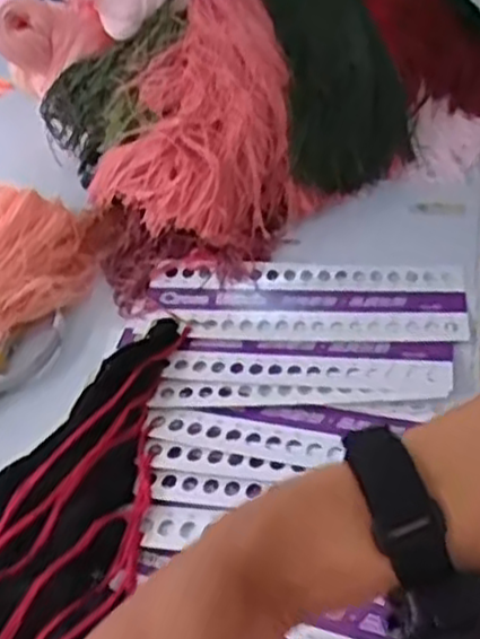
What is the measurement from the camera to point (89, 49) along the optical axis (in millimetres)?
757

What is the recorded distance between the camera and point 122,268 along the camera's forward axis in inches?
26.23

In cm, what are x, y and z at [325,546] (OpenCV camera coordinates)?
(3.3, 8.7, 31.6)

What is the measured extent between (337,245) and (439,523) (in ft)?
1.241

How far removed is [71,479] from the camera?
1.640 ft

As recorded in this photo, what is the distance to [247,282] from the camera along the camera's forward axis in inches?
25.52

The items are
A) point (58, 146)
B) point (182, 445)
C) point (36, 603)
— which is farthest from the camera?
point (58, 146)

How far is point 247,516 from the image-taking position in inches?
12.40

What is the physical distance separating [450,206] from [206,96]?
0.231m

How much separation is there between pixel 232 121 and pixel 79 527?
357 millimetres

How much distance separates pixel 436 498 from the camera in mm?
326

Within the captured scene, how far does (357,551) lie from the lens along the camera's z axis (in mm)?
318

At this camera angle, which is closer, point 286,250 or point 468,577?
point 468,577

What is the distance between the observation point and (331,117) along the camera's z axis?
2.306ft

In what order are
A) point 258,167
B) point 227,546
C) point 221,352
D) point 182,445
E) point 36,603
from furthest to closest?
point 258,167 > point 221,352 > point 182,445 > point 36,603 > point 227,546

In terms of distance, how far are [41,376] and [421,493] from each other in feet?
1.181

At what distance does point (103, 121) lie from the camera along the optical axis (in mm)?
719

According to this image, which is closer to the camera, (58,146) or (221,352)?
(221,352)

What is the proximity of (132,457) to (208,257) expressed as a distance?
20.6 cm

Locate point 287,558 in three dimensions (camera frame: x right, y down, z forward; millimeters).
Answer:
(18, 91, 313)

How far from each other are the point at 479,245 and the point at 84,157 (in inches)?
14.84

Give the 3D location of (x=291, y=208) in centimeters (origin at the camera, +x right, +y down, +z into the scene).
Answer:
(4.4, -9.5, 70.0)

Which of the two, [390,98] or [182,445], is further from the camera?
[390,98]
